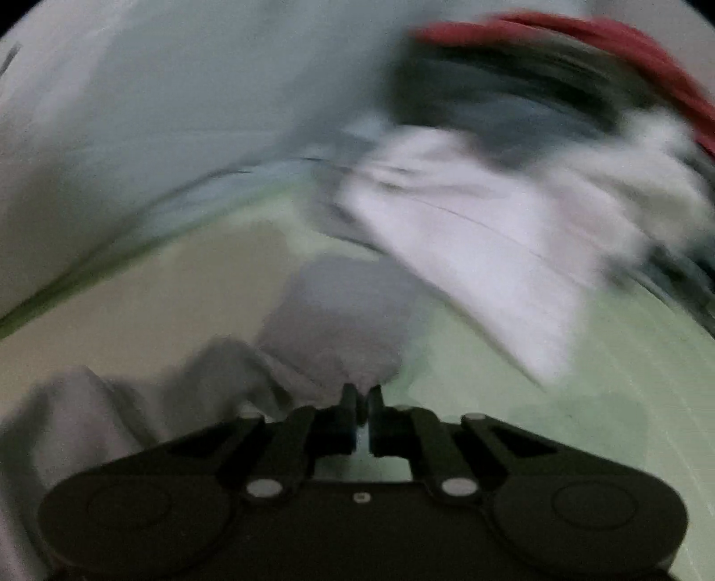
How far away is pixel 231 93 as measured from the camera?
24.7 centimetres

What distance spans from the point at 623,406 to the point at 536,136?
188 mm

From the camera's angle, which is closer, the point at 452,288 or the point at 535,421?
the point at 535,421

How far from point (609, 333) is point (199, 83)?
1.300 ft

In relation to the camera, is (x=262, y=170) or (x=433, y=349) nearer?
(x=433, y=349)

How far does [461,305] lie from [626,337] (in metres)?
0.140

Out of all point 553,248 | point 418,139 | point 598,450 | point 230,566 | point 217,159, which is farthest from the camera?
point 217,159

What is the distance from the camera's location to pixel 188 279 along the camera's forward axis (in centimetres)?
24.0

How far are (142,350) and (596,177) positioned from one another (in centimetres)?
33.8

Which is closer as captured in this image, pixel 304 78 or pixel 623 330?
pixel 623 330

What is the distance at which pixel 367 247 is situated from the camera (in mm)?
257

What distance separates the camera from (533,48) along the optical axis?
0.562ft

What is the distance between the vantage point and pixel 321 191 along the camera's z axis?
0.978 ft

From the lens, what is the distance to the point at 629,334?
200 millimetres

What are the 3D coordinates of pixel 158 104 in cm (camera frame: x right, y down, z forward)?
(-17.9, -18.0, 20.5)

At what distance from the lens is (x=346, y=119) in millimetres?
326

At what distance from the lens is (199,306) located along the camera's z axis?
0.222 meters

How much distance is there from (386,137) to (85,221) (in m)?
0.330

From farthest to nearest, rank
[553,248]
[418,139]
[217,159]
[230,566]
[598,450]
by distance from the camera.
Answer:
[217,159]
[418,139]
[553,248]
[598,450]
[230,566]

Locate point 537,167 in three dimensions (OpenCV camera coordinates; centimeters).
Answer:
(12.0, -10.2, 19.6)

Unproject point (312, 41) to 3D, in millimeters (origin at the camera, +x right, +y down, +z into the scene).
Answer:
(-52, -263, 241)

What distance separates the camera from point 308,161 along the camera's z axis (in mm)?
329

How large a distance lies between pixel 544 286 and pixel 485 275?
4.2cm
